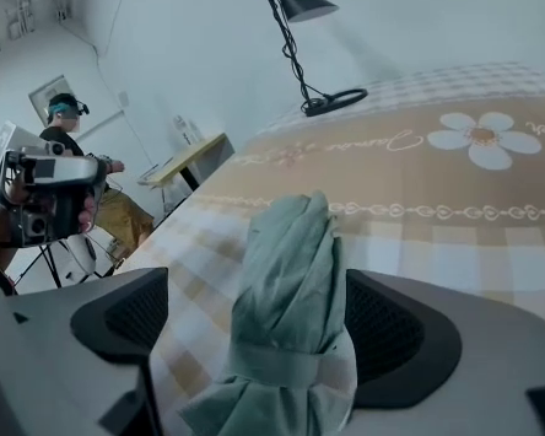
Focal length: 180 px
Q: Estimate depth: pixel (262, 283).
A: 126 mm
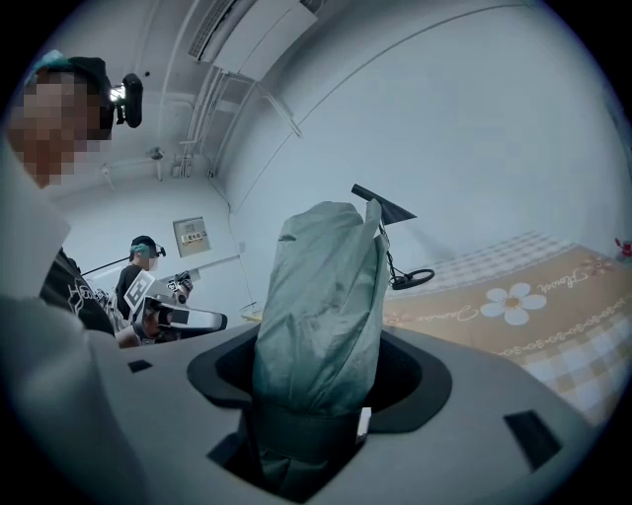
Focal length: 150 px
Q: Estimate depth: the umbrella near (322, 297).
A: 83 mm
